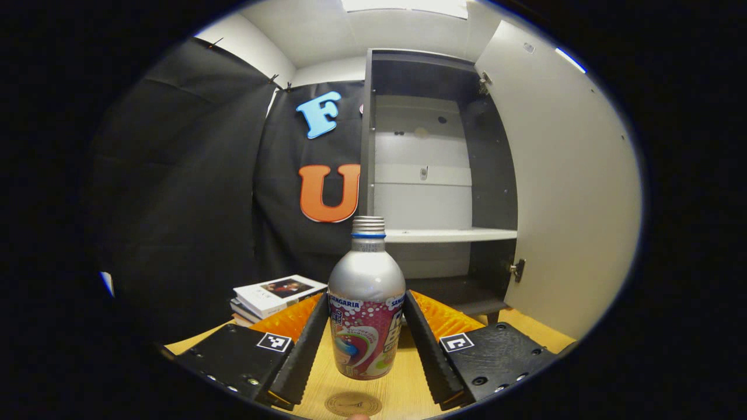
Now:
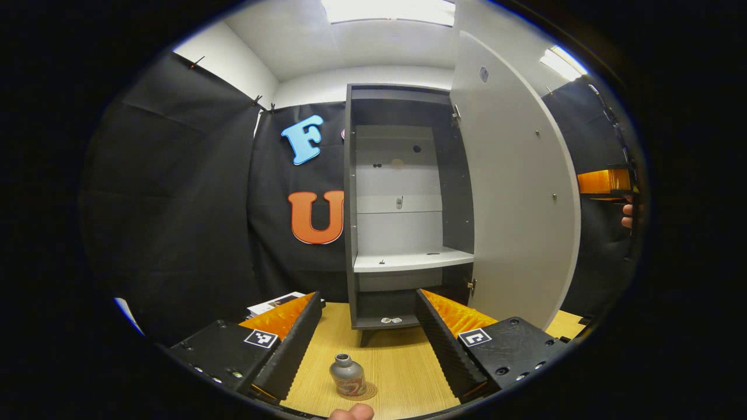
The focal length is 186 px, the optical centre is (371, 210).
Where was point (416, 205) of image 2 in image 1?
[442, 177]
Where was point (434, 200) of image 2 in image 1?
[462, 174]
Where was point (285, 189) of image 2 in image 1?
[297, 163]
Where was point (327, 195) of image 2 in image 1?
[341, 168]
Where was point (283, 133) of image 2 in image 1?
[299, 108]
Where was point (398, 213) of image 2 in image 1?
[423, 185]
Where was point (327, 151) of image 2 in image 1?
[344, 125]
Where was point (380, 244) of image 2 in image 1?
[401, 218]
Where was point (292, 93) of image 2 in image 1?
[309, 75]
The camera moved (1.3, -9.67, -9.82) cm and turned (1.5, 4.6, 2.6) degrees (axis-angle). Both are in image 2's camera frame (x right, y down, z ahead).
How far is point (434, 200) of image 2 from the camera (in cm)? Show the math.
Match in image 1: (462, 174)
Lens distortion: too large to triangulate
Depth by eye ≈ 71.0 cm
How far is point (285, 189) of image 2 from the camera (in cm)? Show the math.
Match in image 1: (297, 163)
Lens distortion: too large to triangulate
Depth by eye ≈ 90.8 cm
